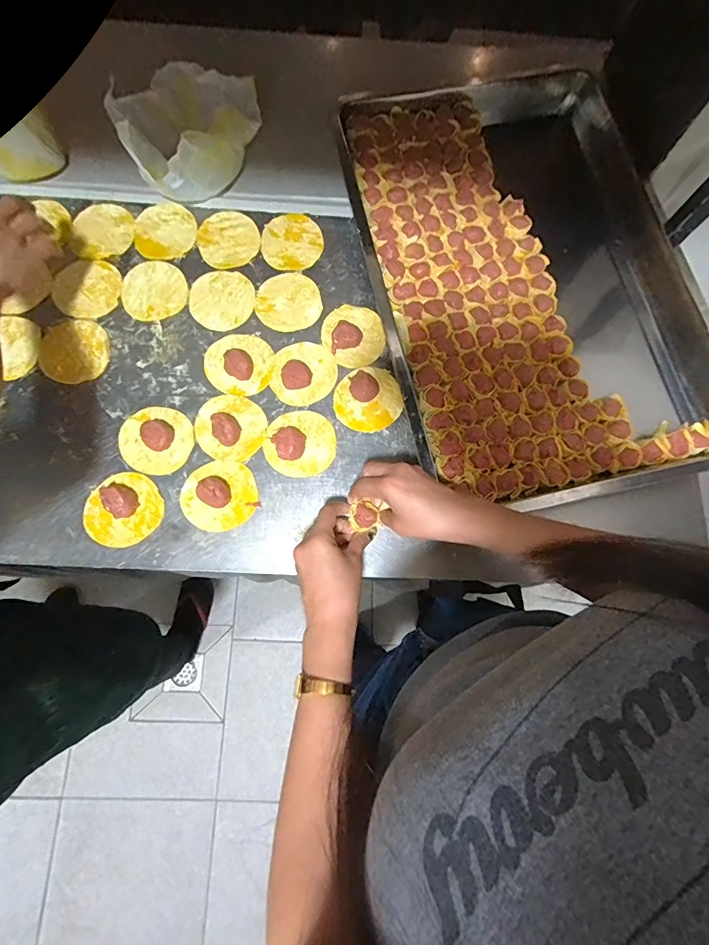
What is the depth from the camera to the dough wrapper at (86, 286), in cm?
55.5
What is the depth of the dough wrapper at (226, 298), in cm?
56.4
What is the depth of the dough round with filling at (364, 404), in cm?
53.2
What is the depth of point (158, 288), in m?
0.560
